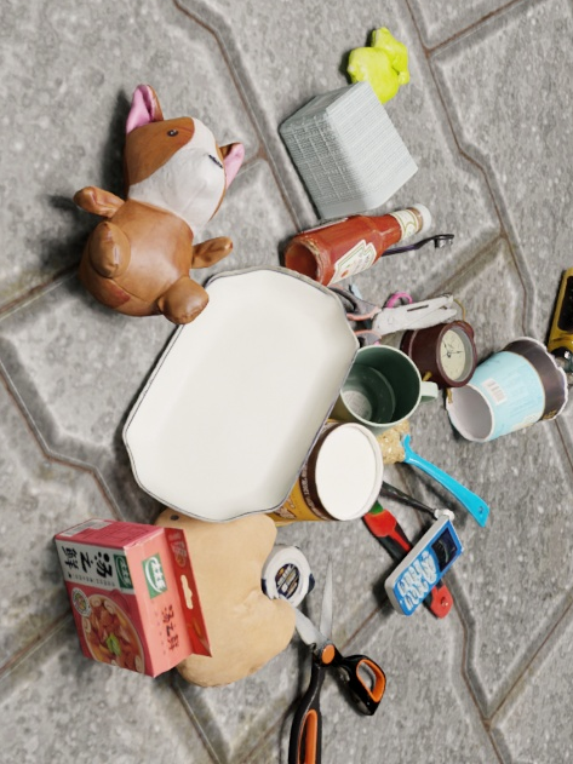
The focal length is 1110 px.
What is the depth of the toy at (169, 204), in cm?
96.6
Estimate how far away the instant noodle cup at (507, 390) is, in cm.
133.7
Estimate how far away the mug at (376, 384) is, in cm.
112.5
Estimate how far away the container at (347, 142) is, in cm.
115.5
